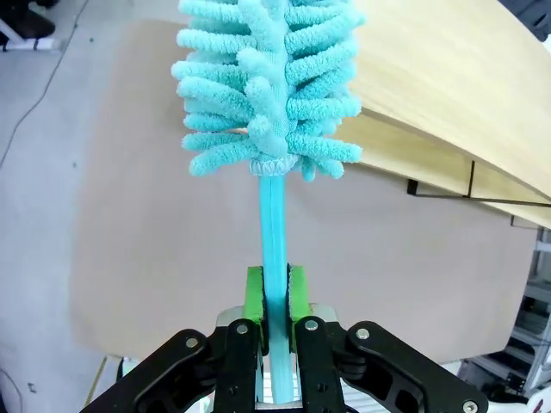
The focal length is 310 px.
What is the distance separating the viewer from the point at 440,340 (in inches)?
26.23

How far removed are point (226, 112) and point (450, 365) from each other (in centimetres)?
111.4

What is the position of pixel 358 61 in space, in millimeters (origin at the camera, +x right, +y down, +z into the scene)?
(53, -97, 182)

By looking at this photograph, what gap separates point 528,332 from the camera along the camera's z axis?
1.342 m

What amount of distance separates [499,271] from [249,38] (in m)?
0.902

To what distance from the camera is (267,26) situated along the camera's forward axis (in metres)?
0.094

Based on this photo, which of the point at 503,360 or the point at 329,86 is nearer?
the point at 329,86

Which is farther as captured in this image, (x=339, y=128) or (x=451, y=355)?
(x=451, y=355)

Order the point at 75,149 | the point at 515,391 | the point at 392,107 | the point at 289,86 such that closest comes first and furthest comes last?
the point at 289,86 < the point at 392,107 < the point at 75,149 < the point at 515,391

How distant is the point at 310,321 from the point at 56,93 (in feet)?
4.750

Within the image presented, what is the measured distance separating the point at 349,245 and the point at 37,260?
1.312 m

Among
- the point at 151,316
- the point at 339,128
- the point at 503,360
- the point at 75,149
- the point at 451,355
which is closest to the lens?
the point at 339,128

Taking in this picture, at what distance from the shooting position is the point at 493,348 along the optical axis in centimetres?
74.2

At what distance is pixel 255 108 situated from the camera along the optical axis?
0.101 meters

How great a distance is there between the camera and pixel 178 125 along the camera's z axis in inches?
18.80

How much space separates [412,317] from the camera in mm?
632

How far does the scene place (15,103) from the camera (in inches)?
39.02

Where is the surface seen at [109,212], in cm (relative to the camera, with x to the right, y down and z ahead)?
(-27.2, 0.3, 46.2)

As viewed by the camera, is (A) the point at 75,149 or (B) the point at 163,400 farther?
(A) the point at 75,149

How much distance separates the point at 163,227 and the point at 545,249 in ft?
6.668

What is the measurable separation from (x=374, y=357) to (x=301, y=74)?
101 millimetres

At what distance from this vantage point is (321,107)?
109 mm

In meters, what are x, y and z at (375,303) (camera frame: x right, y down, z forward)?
(0.203, 0.189, 0.601)
